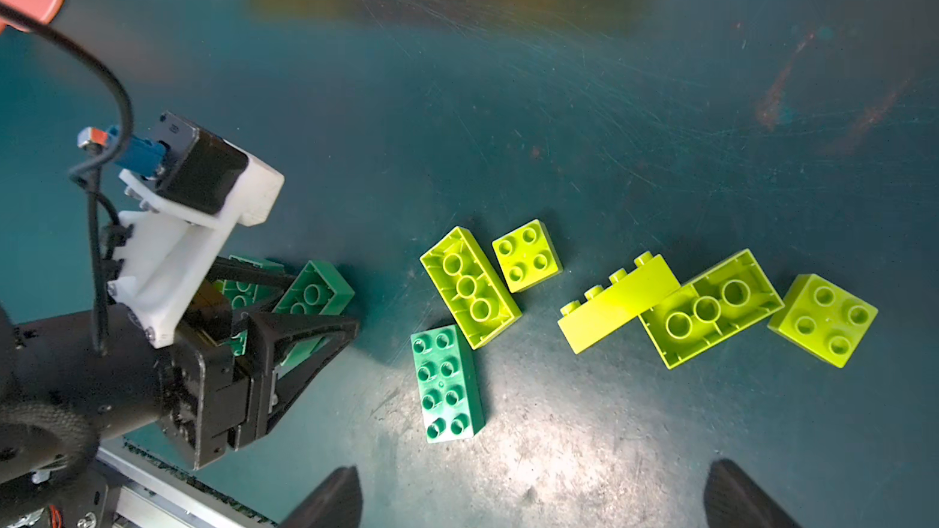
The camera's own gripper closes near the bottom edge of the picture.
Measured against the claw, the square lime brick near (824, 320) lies right.
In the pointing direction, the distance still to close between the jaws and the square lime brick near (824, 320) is 0.109 m.
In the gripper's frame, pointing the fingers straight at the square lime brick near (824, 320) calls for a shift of 0.149 m right and 0.022 m down.
